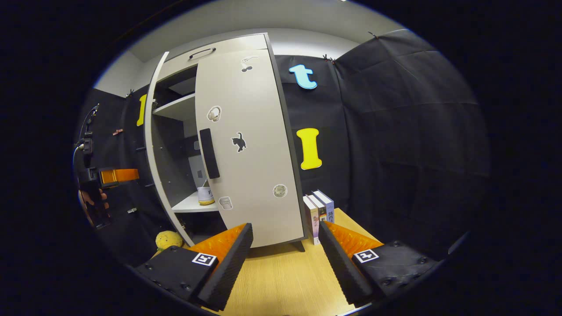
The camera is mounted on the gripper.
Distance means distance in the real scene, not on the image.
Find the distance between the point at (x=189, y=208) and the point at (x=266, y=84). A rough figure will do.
56 centimetres.
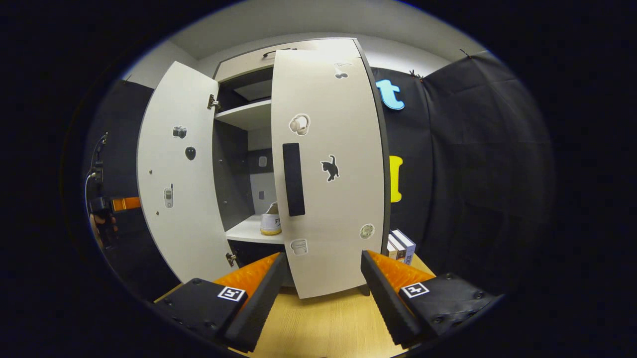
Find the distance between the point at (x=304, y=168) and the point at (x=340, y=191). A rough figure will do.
10 centimetres.
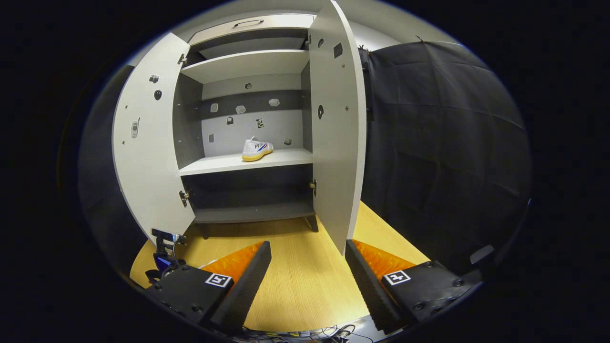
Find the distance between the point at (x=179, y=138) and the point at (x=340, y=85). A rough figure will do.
55 centimetres.
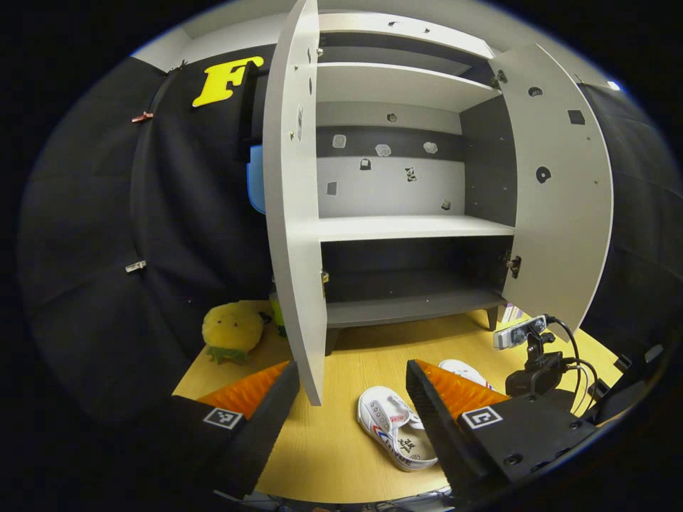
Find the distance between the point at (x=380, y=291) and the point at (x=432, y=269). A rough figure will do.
23 centimetres.
